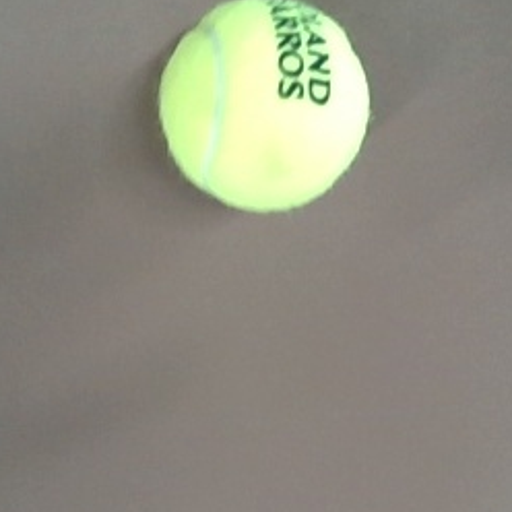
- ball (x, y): x=265, y=102
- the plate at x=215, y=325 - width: no plate in view
